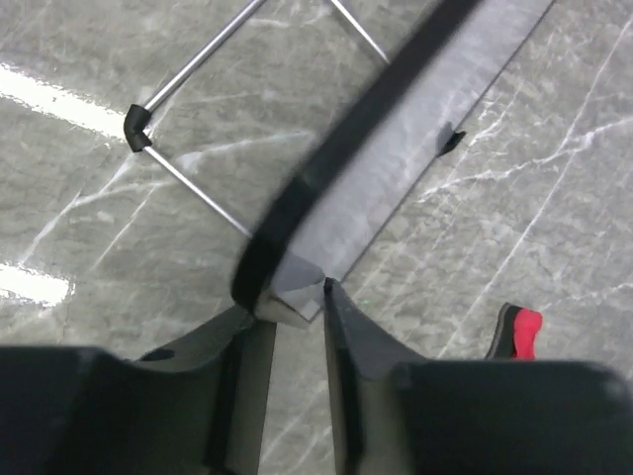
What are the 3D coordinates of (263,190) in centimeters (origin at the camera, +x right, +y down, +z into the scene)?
(-3.4, -3.2, 25.3)

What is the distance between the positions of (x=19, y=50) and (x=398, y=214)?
249 millimetres

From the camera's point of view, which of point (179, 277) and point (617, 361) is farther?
point (617, 361)

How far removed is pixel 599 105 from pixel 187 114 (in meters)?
0.398

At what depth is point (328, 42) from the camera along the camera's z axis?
0.850ft

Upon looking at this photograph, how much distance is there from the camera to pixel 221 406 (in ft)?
0.234

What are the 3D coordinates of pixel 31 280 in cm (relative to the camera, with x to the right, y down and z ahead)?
(-15.3, 2.2, 20.6)

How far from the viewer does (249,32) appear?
0.237 m

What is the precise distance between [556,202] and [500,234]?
3.12 inches

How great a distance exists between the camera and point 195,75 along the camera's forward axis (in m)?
0.227

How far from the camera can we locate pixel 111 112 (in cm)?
21.2

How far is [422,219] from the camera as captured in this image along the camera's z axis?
30.9 centimetres

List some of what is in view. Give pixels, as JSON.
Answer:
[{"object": "whiteboard", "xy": [396, 148]}]

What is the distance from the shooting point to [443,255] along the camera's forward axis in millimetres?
323

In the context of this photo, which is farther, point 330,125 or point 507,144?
point 507,144

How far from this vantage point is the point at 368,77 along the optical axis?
0.900ft

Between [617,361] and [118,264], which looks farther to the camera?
[617,361]

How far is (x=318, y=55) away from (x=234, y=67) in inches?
2.30
